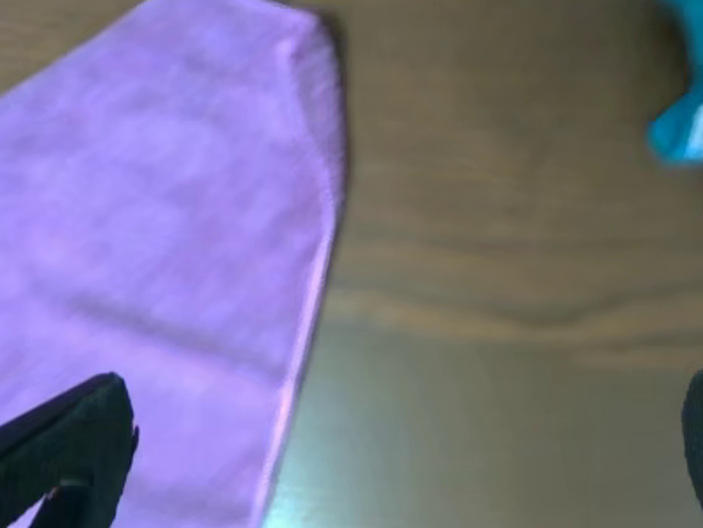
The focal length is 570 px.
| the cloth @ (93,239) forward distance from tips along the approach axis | 0.164 meters. |
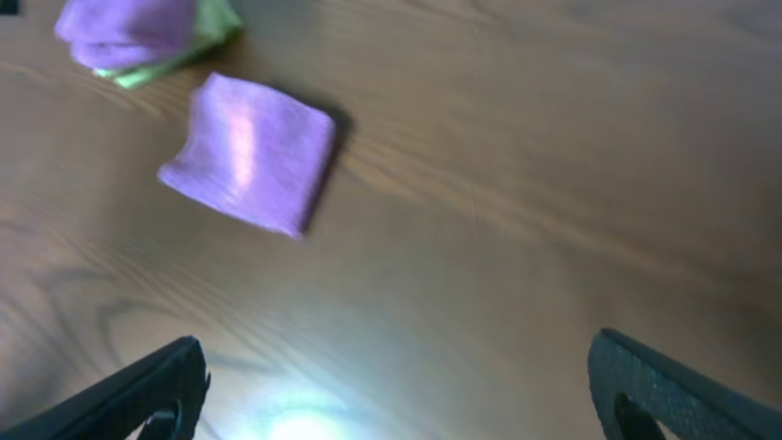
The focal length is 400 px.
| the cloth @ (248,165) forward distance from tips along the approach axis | 0.264 meters. |
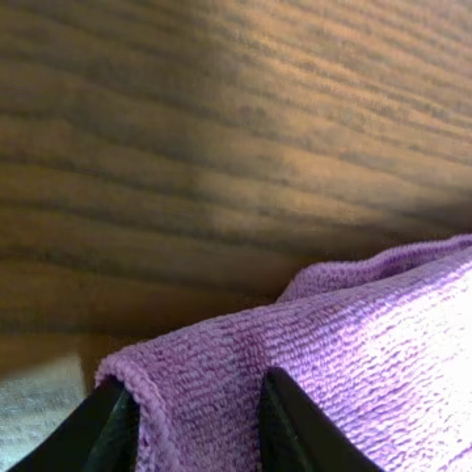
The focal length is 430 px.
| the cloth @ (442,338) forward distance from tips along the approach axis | 0.032 meters. |
